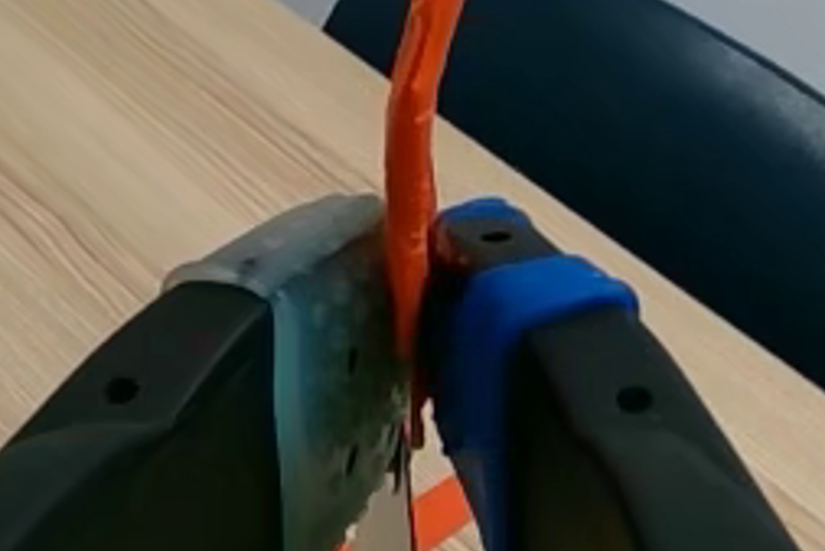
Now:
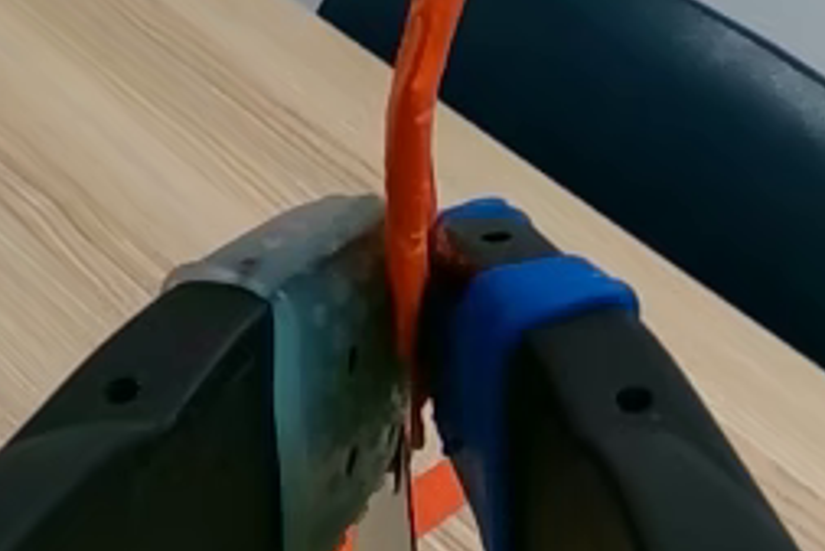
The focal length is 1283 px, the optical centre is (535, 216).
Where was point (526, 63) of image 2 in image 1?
[531, 82]
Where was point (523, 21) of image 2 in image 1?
[528, 40]
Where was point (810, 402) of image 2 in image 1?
[812, 425]
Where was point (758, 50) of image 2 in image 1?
[762, 71]
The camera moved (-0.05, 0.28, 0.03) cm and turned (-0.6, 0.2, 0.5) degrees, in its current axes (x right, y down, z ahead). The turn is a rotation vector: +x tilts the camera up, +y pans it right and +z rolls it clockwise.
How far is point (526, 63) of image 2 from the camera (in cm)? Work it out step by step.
In image 1: (531, 82)
Lens distortion: small
Without the rotation = (531, 82) rotated by (0.6, -0.2, -0.5) degrees = (525, 68)
Disparity in y = 68 - 63 = 5 px, too small to triangulate
Depth by eye ≈ 69.6 cm
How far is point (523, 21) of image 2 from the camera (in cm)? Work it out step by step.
In image 1: (528, 40)
Lens distortion: small
Without the rotation = (528, 40) rotated by (0.6, -0.2, -0.5) degrees = (522, 26)
Disparity in y = 26 - 21 = 5 px, too small to triangulate
Depth by eye ≈ 69.9 cm
